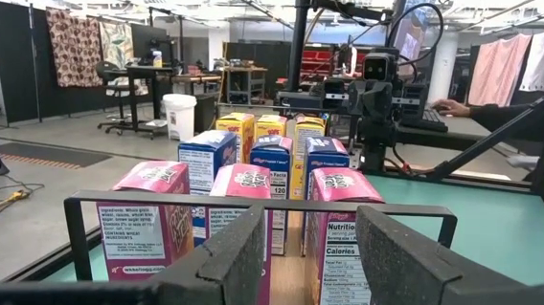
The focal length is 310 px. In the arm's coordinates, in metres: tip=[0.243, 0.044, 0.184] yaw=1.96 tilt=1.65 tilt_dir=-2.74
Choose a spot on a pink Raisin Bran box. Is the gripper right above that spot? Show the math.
Pink Raisin Bran box: at (147, 229)
Spot straight below the gripper: below the image
Gap right in the image ≈ -0.093 m
Gap up in the image ≈ 0.075 m
Image right, in the arm's axes = (cos(yaw), sin(yaw)) = (cos(1.96), sin(1.96)) = (-0.379, 0.925)
Image up, in the arm's axes = (-sin(yaw), cos(yaw)) = (-0.925, -0.379)
Move = gap right × image right + gap up × image up = -0.093 × (-0.379, 0.925) + 0.075 × (-0.925, -0.379) = (-0.034, -0.114) m
Goal = tip + move = (0.243, 0.044) + (-0.034, -0.114) = (0.209, -0.070) m
Distance to move = √((-0.034)² + (-0.114)²) = 0.119 m
Lined up (within 0.02 m)? 0.119 ≥ 0.02, so no
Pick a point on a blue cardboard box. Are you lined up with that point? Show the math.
Blue cardboard box: at (326, 155)
Spot straight below the gripper: below the image
Gap right in the image ≈ 0.033 m
Gap up in the image ≈ 0.205 m
Image right, in the arm's axes = (cos(yaw), sin(yaw)) = (cos(1.96), sin(1.96)) = (-0.379, 0.925)
Image up, in the arm's axes = (-sin(yaw), cos(yaw)) = (-0.925, -0.379)
Move = gap right × image right + gap up × image up = 0.033 × (-0.379, 0.925) + 0.205 × (-0.925, -0.379) = (-0.202, -0.047) m
Goal = tip + move = (0.243, 0.044) + (-0.202, -0.047) = (0.041, -0.003) m
Distance to move = √((-0.202)² + (-0.047)²) = 0.207 m
Lined up (within 0.02 m)? 0.207 ≥ 0.02, so no
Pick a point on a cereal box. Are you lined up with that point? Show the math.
Cereal box: at (237, 122)
Spot straight below the gripper: below the image
Gap right in the image ≈ -0.081 m
Gap up in the image ≈ 0.365 m
Image right, in the arm's axes = (cos(yaw), sin(yaw)) = (cos(1.96), sin(1.96)) = (-0.379, 0.925)
Image up, in the arm's axes = (-sin(yaw), cos(yaw)) = (-0.925, -0.379)
Move = gap right × image right + gap up × image up = -0.081 × (-0.379, 0.925) + 0.365 × (-0.925, -0.379) = (-0.307, -0.213) m
Goal = tip + move = (0.243, 0.044) + (-0.307, -0.213) = (-0.064, -0.169) m
Distance to move = √((-0.307)² + (-0.213)²) = 0.374 m
Lined up (within 0.02 m)? 0.374 ≥ 0.02, so no
